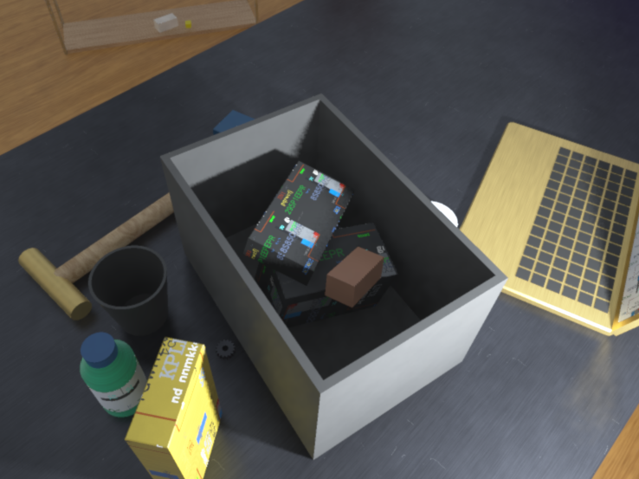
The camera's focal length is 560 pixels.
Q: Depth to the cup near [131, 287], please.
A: 25.6 inches
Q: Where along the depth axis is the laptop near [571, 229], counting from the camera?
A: 29.1 inches
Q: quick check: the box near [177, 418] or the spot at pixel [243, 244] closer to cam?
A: the box near [177, 418]
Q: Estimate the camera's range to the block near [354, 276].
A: 21.0 inches
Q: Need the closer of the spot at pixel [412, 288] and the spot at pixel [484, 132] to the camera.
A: the spot at pixel [412, 288]
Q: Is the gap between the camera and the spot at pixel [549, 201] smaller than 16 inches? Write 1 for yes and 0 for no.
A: 0
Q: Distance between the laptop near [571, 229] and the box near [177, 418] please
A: 22.2 inches
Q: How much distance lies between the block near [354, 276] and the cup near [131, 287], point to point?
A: 11.0 inches
